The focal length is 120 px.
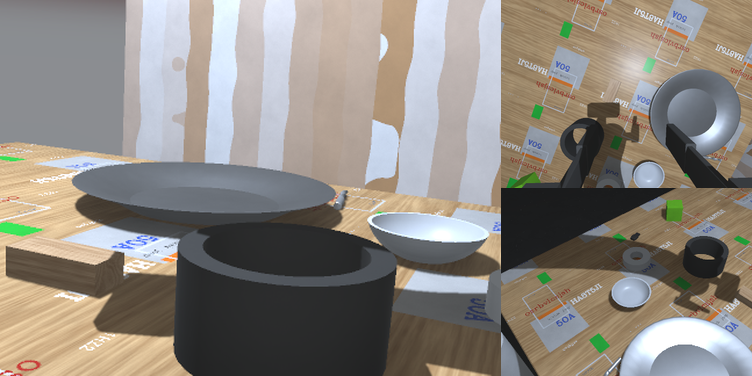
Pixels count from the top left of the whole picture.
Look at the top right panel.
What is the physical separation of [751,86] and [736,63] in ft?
0.251

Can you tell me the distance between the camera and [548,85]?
32.8cm

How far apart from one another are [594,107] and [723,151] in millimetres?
387

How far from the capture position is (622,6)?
30.9 cm

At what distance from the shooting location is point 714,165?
35.4 centimetres

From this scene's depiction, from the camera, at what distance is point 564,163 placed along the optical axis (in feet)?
1.148

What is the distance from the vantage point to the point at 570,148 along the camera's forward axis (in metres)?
0.309

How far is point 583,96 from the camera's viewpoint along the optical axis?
33.1cm

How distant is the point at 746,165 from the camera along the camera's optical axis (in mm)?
566

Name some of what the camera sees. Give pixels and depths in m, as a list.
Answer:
- cube (526,179): 0.325 m
- bowl (648,175): 0.351 m
- block (611,91): 0.312 m
- plate (697,109): 0.333 m

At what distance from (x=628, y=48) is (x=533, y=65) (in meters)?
0.254

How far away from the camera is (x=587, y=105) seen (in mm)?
334

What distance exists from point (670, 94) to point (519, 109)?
0.412 meters

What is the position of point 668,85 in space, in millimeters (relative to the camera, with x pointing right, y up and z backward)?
(108, 23, -312)

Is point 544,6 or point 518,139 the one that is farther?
point 518,139

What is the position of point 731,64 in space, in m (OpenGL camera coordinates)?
(0.281, 0.078, -0.325)
